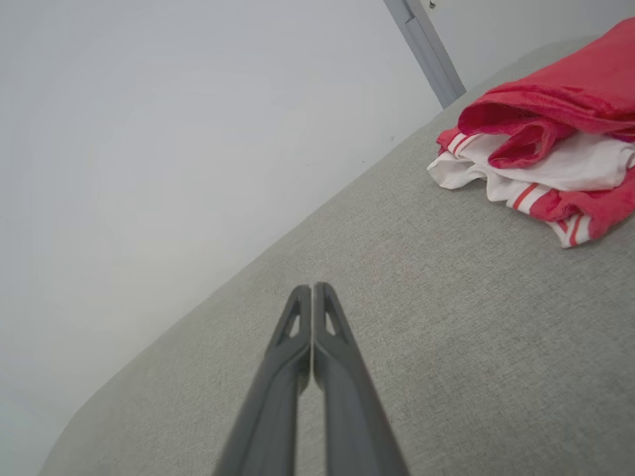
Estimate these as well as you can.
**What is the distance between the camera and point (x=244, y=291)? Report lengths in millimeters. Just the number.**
413

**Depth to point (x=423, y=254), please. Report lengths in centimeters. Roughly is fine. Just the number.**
25

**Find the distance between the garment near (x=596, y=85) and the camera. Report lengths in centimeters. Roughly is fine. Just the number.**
19

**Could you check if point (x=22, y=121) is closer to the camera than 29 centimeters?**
Nope

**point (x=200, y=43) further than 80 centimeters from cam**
Nope

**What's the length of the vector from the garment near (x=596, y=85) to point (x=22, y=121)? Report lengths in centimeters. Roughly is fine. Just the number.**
73

